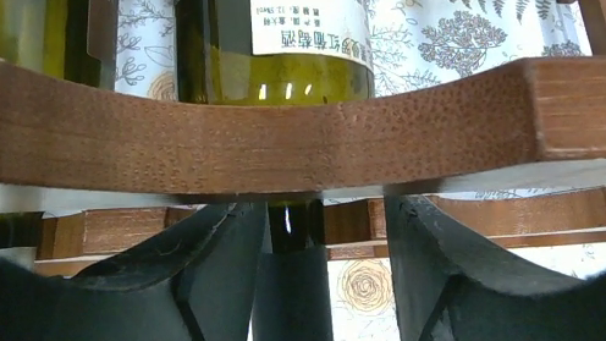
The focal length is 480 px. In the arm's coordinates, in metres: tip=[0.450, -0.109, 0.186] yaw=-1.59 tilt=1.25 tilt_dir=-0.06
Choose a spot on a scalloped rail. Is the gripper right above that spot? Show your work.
Scalloped rail: at (29, 141)
Where the gripper would land: (323, 186)
Error right in the picture ≈ -0.048 m
Error up in the picture ≈ -0.017 m, ignoring height (the point only appears above the landing spot because of the viewpoint)
Picture right, in the arm's axes = (cos(yaw), sin(yaw)) = (cos(-1.59), sin(-1.59)) = (-0.019, -1.000)
Picture up, in the arm's axes = (-sin(yaw), cos(yaw)) = (1.000, -0.019)
Move = error right × picture right + error up × picture up = -0.048 × (-0.019, -1.000) + (-0.017) × (1.000, -0.019) = (-0.016, 0.048) m
Goal = tip + move = (0.450, -0.109) + (-0.016, 0.048) = (0.434, -0.061) m
Length of the move = √((-0.016)² + 0.048²) = 0.051 m
Lined up (within 0.02 m)? 0.051 ≥ 0.02, so no
